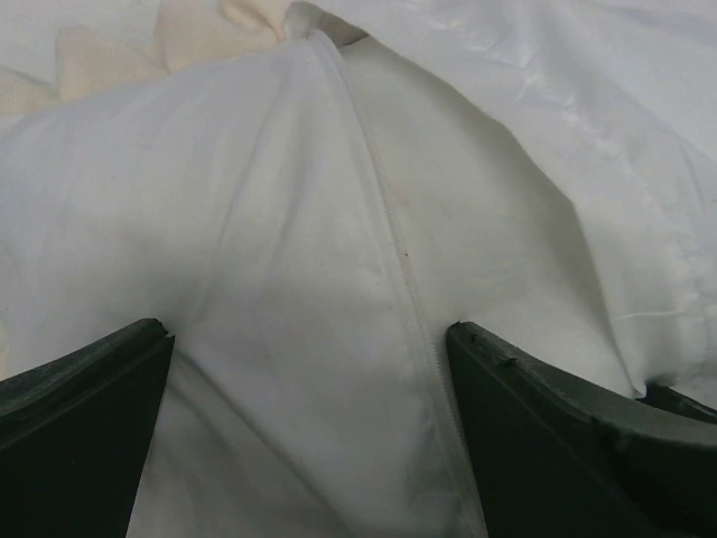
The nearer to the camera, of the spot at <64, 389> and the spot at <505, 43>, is the spot at <64, 389>.
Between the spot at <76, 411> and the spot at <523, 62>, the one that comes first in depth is the spot at <76, 411>.
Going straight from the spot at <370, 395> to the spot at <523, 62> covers 4.4 inches.
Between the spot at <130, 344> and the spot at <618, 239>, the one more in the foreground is the spot at <130, 344>.
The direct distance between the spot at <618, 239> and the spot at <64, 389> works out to 5.7 inches.
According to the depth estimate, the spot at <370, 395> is 5.3 inches from the camera.
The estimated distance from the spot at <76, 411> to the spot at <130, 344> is 1.1 inches.
